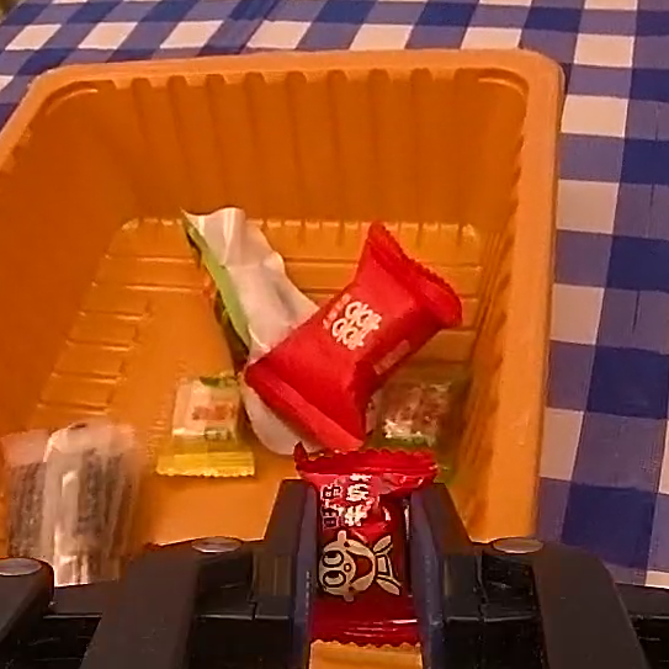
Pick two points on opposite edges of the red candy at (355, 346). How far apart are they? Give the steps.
Actual size ≈ 6.4 cm
Endpoints: (290, 421), (425, 268)
Size in pixels = √((425 − 290)² + (421 − 268)²) = 204 px
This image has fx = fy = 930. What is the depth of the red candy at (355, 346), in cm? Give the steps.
Distance from the camera = focal length × actual size ÷ size in pixels = 930 × 6.4 ÷ 204 = 29.2 cm
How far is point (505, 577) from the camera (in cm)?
9.8
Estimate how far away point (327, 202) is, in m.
0.37
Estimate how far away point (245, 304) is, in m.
0.31
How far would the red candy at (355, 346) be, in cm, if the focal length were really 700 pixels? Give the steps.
Distance from the camera = focal length × actual size ÷ size in pixels = 700 × 6.4 ÷ 204 = 22.0 cm
